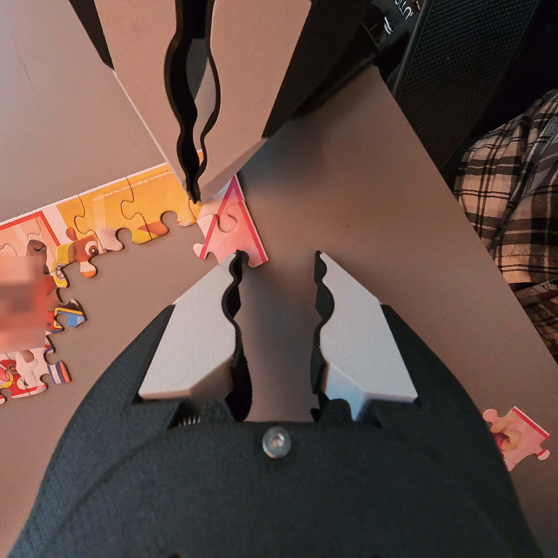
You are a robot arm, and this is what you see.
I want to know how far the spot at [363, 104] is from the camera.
13.7 centimetres
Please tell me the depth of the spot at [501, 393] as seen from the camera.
16.8 centimetres
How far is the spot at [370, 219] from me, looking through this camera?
14.9 centimetres
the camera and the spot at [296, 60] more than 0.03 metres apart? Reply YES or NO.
YES
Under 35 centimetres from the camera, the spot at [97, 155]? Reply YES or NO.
YES
